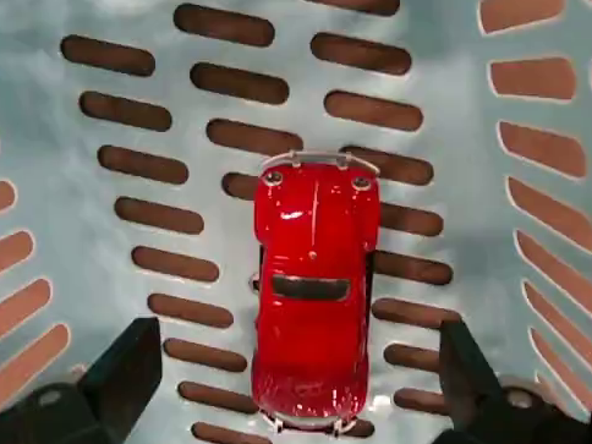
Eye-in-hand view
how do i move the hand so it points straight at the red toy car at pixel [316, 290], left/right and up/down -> 0.004 meters to the right, 0.013 meters up
